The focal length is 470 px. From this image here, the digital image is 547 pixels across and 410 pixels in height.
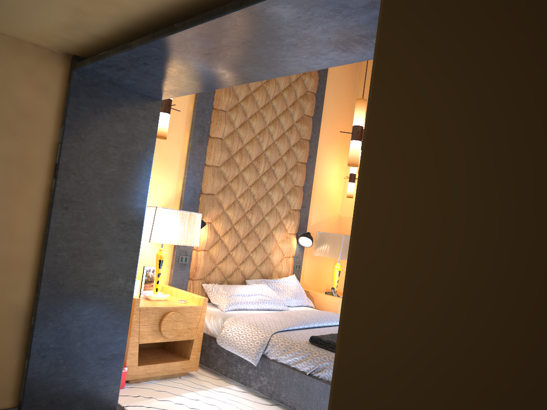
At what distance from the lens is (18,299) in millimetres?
2609

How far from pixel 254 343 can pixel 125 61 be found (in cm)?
242

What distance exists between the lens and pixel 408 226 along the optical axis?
483 millimetres

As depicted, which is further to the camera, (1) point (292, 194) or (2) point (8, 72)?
(1) point (292, 194)

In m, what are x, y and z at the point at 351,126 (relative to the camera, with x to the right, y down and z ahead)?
(1.09, -1.23, 6.58)

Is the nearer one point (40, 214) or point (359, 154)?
point (40, 214)

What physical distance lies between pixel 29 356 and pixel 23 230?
70 cm

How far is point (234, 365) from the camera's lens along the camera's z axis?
13.3 feet

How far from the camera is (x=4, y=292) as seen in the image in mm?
2555

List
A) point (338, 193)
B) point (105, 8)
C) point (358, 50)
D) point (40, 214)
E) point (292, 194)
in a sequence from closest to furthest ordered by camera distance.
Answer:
point (358, 50) → point (105, 8) → point (40, 214) → point (292, 194) → point (338, 193)

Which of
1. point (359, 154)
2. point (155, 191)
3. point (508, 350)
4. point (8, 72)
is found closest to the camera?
point (508, 350)

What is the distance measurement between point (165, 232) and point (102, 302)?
1.12 metres

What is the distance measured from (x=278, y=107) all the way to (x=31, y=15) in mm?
3462

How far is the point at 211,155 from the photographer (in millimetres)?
4836

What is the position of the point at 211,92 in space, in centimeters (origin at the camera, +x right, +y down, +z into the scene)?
(-63, -125, 482)

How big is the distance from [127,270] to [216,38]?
65.8 inches

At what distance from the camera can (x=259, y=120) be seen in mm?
5242

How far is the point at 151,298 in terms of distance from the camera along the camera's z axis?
4.05 meters

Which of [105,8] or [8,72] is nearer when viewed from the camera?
[105,8]

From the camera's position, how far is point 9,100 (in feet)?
8.23

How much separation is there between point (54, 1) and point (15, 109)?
0.77m

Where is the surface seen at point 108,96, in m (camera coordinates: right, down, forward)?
(-0.99, -0.71, 2.84)

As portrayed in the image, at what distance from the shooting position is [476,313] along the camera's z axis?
0.43 meters
